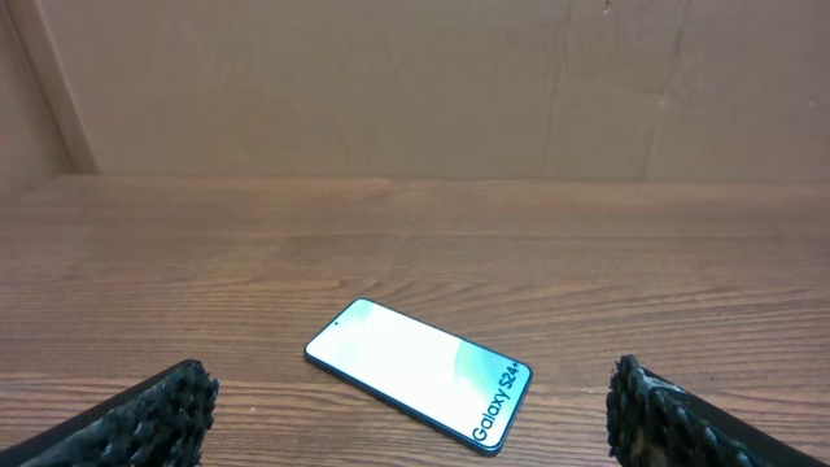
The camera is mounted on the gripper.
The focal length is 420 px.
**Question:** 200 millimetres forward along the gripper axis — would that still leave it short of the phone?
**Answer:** No.

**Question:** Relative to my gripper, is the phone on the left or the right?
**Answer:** Right.

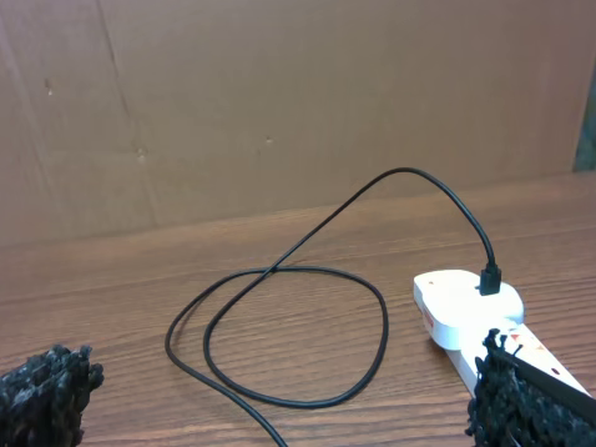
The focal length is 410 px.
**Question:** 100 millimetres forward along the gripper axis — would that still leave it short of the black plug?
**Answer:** Yes.

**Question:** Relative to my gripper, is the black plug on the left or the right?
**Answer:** Right.

